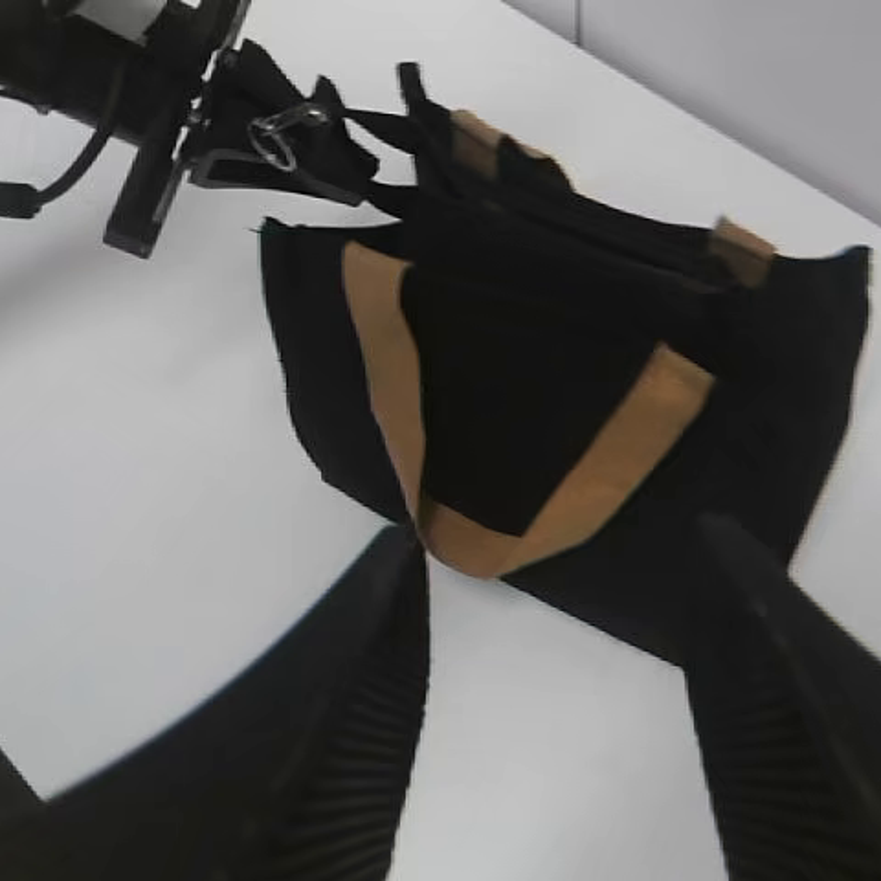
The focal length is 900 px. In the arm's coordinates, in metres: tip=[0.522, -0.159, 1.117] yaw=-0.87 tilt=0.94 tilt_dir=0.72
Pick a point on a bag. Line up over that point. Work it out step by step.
Bag: at (531, 368)
Spot straight below the gripper: (570, 821)
Offset right in the picture ≈ -0.012 m
Offset up in the picture ≈ 0.149 m
Picture right, in the arm's axes = (cos(yaw), sin(yaw)) = (cos(-0.87), sin(-0.87)) = (0.645, -0.764)
Picture up, in the arm's axes = (-sin(yaw), cos(yaw)) = (0.764, 0.645)
Move = offset right · picture right + offset up · picture up = -0.012 · (0.645, -0.764) + 0.149 · (0.764, 0.645) = (0.106, 0.105) m
Goal = tip + move = (0.522, -0.159) + (0.106, 0.105) = (0.628, -0.054) m
Distance to move = √(0.106² + 0.105²) = 0.149 m
Already lined up (within 0.02 m)? 0.149 ≥ 0.02, so no
